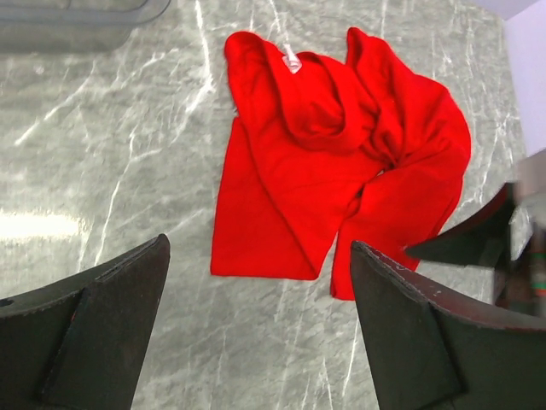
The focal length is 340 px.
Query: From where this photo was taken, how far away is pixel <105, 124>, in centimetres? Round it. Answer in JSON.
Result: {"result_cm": 29}
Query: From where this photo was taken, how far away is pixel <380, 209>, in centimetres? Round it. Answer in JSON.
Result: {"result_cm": 40}
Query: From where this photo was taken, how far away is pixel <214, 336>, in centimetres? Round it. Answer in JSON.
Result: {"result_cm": 31}
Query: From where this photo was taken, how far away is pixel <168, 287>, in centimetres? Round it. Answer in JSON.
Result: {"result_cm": 29}
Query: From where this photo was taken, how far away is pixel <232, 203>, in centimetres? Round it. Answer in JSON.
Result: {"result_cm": 33}
